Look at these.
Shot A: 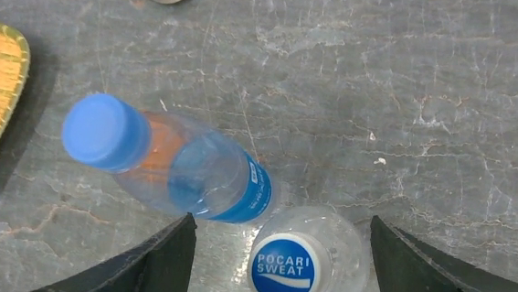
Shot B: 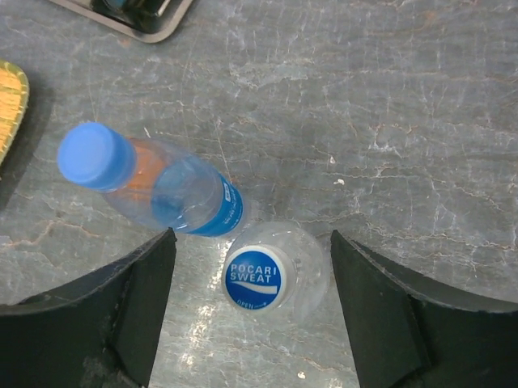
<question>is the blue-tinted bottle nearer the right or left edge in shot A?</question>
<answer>left</answer>
